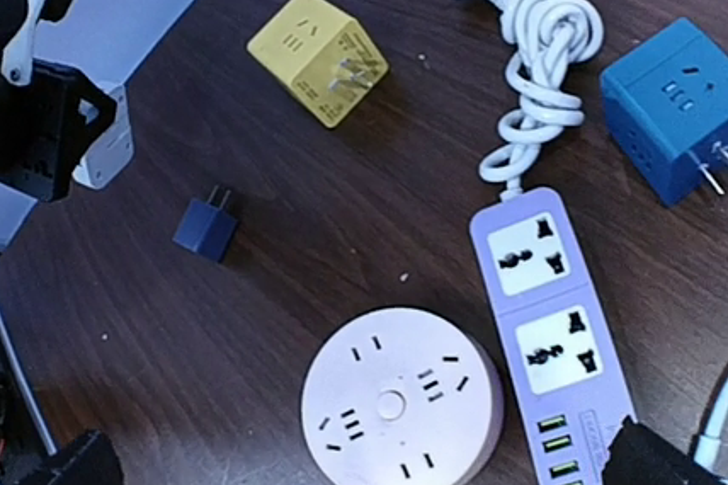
left or right of the jaws: the white adapter at 402,395
Return JSON.

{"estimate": "right"}

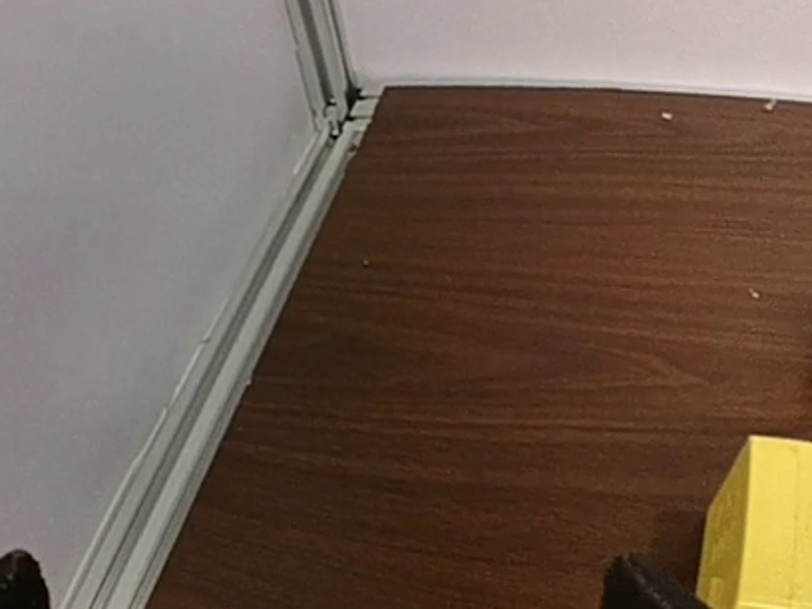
left or right of the jaws: the yellow cube socket
Return JSON.

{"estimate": "right"}

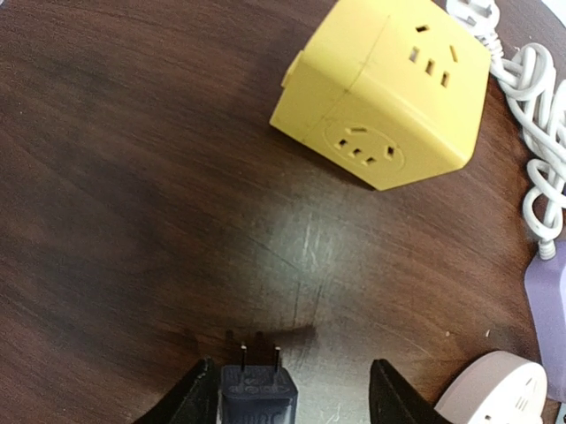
left or right of the jaws: the yellow cube socket
Return JSON.

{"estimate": "right"}

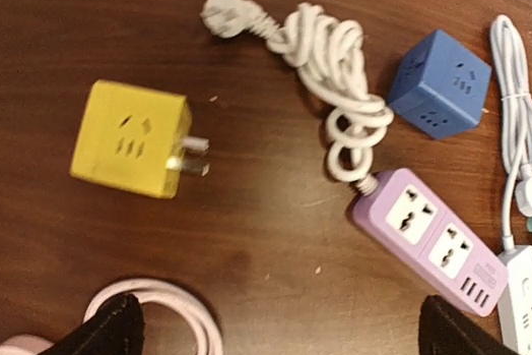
left or right of the jaws: the blue socket cube at 439,90
Return JSON.

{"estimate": "right"}

